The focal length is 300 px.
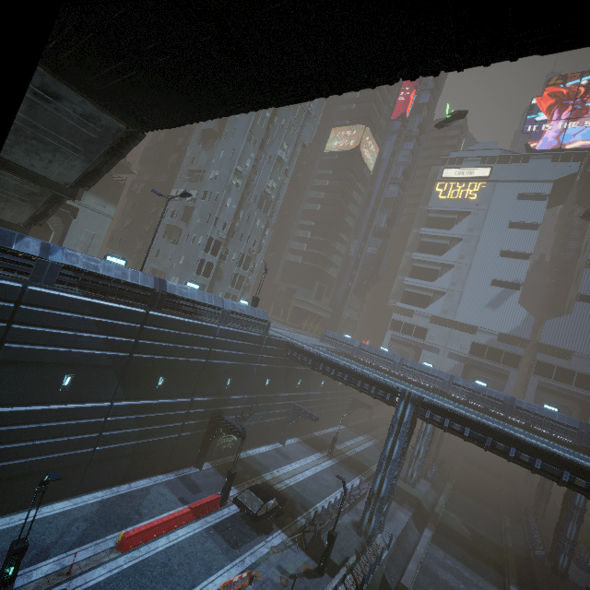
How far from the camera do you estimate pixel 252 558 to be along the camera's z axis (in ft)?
58.6

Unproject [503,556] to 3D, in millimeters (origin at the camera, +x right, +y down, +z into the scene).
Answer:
(20681, 25886, 29219)

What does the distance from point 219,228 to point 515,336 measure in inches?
2112

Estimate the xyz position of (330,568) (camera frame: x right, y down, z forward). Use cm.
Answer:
(230, 1773, 1914)

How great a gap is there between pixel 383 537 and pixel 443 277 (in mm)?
51348

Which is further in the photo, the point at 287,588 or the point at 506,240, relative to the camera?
the point at 506,240

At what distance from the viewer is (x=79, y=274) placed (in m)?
15.7

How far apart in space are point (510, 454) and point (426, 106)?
76626 millimetres

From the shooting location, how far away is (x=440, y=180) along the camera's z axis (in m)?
67.6

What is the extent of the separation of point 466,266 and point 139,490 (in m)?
63.7

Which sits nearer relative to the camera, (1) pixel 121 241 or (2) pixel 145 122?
(2) pixel 145 122

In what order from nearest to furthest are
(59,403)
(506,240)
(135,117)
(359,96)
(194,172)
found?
(135,117) < (59,403) < (194,172) < (506,240) < (359,96)

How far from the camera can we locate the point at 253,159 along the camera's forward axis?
3975 centimetres

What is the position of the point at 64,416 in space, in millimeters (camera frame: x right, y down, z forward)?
(-12670, 6678, 16250)

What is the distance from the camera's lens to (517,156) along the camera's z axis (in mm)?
60125

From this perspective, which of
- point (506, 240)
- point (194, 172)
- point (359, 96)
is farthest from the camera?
point (359, 96)

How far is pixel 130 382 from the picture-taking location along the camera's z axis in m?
19.0

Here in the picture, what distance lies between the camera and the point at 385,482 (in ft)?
75.4

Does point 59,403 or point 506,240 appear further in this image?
point 506,240

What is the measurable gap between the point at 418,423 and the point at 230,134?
71272mm

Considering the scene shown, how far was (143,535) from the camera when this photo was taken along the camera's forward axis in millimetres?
16344

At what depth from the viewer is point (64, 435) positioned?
16500mm

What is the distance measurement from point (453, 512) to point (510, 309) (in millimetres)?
36937
